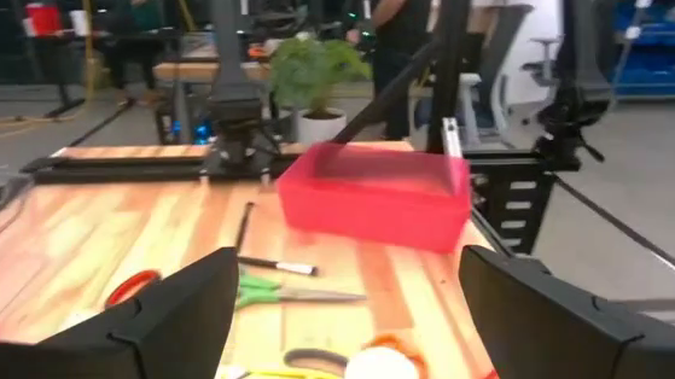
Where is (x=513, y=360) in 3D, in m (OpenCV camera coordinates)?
(0.038, 0.037, 0.085)

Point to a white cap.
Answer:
(380, 378)

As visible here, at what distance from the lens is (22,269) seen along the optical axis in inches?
17.94

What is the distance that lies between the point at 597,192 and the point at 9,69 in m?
5.778

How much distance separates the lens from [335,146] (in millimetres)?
688

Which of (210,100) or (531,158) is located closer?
(210,100)

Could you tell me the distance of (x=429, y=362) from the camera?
1.169 feet

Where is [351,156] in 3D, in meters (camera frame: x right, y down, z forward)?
(0.025, -0.058, 0.692)

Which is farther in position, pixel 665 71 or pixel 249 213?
pixel 665 71

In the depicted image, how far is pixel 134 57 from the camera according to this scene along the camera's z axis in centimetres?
408.2

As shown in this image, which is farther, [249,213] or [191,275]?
[249,213]

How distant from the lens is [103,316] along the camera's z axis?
0.064 meters

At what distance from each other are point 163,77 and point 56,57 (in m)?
3.250

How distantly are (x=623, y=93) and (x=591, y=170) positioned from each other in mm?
1866

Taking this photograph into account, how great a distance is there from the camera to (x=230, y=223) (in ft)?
1.865

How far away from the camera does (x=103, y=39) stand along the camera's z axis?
3890 millimetres

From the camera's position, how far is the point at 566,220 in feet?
7.685

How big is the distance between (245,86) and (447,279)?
1.407ft
